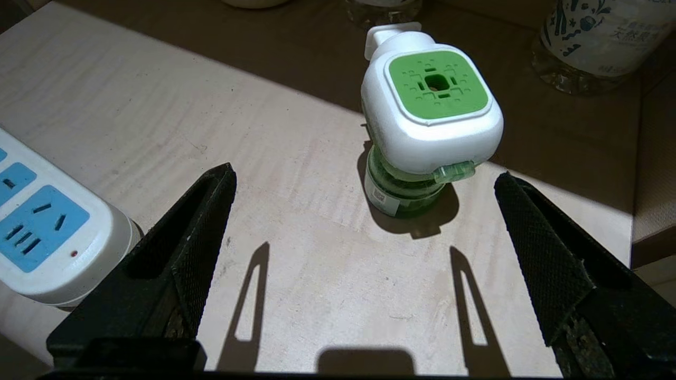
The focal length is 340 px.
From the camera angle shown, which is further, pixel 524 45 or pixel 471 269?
pixel 524 45

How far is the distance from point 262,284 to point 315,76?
0.493 feet

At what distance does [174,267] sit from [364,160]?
150 mm

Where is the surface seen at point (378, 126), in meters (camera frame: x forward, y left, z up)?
(0.135, -0.016, 0.026)

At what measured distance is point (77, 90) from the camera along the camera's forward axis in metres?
0.24

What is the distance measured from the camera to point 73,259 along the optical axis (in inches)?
5.73

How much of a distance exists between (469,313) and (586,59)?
0.579 ft

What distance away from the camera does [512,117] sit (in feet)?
0.75

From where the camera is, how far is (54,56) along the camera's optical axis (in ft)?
0.84

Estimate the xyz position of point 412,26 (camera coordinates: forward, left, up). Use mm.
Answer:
(160, -35, 78)

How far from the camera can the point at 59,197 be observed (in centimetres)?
16.1

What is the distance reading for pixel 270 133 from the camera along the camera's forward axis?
0.22 m

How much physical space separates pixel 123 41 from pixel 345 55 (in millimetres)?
172

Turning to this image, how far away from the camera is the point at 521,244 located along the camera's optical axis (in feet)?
0.33

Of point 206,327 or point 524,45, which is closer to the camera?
point 206,327

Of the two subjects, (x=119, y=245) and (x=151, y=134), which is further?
(x=151, y=134)

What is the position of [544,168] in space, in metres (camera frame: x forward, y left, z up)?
(0.210, -0.128, 0.015)

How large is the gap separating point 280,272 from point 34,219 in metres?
0.11

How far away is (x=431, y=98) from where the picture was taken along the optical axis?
0.425 feet

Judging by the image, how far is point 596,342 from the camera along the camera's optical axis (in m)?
0.07

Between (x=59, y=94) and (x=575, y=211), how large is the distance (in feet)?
1.13
